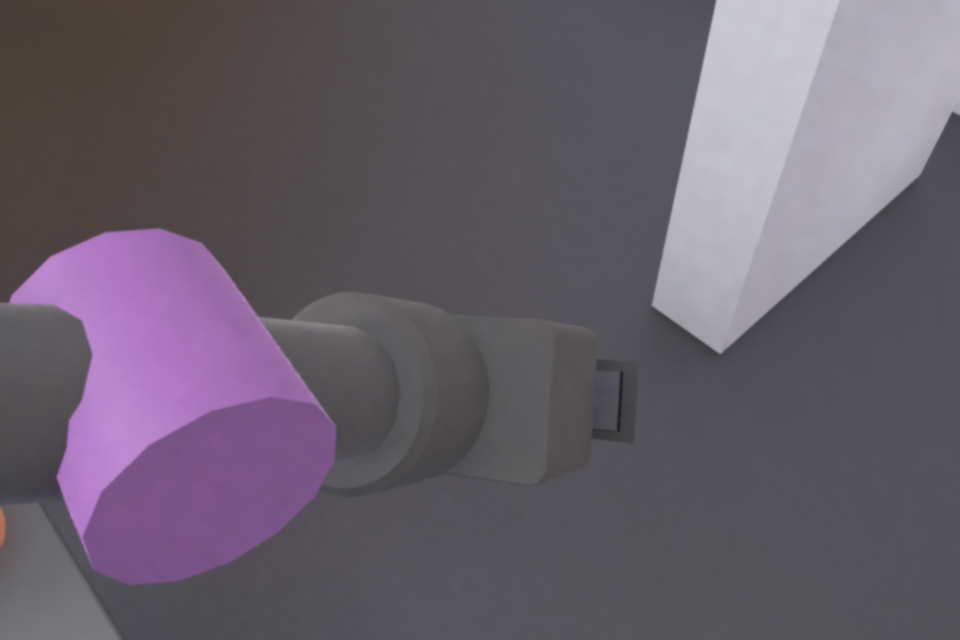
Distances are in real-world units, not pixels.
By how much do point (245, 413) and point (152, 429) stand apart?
0.017m

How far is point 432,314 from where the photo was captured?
0.265 m

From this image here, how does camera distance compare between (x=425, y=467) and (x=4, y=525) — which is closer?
(x=425, y=467)

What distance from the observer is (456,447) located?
0.261m

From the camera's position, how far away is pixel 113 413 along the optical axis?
0.152 meters

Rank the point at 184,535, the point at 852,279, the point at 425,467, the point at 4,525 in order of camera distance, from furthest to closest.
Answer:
the point at 852,279, the point at 4,525, the point at 425,467, the point at 184,535

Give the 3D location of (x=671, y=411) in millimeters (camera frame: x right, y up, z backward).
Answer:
(353, -169, -1493)

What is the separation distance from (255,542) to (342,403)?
0.041 meters

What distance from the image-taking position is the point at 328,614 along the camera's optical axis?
1.272 metres

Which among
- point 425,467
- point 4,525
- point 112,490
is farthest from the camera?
point 4,525

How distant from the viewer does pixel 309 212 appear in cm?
185.9

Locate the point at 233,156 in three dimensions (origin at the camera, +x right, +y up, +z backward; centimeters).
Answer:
(-60.7, 40.2, -199.5)

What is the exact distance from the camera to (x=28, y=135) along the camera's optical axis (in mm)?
2070

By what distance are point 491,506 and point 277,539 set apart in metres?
0.362

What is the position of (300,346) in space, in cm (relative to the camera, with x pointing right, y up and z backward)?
(-4.5, -0.7, -20.4)

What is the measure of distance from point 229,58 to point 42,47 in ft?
1.844

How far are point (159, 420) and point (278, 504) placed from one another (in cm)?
4.4

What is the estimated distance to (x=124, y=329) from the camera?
163mm

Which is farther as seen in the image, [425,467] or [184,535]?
[425,467]

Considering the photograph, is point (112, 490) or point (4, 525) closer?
point (112, 490)

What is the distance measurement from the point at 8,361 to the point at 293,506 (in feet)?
0.222

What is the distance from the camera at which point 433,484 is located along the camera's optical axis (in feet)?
4.628

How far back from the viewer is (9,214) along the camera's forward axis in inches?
74.09
